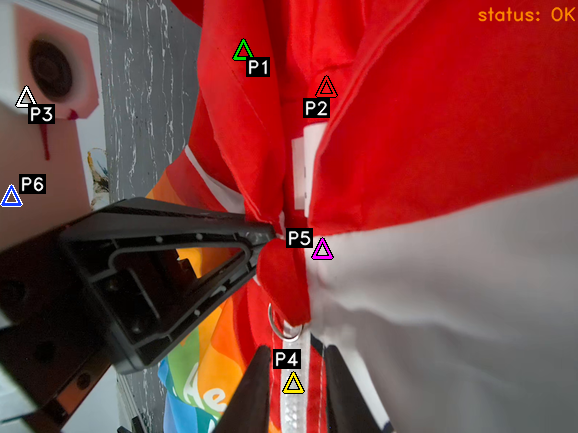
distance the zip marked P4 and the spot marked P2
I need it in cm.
10.8 cm.
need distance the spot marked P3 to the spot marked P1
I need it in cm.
7.3 cm.
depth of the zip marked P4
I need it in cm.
9.8 cm.
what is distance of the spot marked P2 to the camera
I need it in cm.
8.8 cm.
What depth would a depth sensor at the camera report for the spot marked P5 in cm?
9.3 cm.
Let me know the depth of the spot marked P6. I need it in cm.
9.0 cm.
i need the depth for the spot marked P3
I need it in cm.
8.3 cm.
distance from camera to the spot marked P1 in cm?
9.4 cm.
